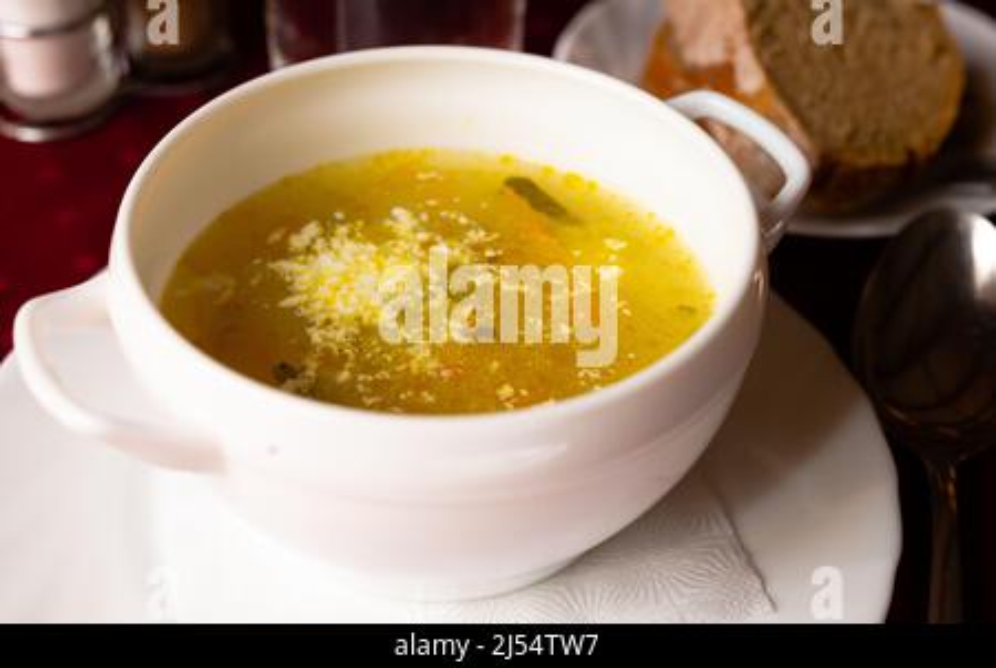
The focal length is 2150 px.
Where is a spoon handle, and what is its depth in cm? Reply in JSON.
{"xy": [946, 547], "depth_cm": 43.1}
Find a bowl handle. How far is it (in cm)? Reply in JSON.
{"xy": [71, 408], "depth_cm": 36.8}
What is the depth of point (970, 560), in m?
0.444
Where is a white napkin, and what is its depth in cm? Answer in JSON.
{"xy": [581, 593], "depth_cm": 40.3}
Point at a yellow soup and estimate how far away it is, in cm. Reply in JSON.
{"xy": [437, 284], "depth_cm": 41.4}
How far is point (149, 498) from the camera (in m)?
0.417
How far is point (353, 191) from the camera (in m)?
0.443
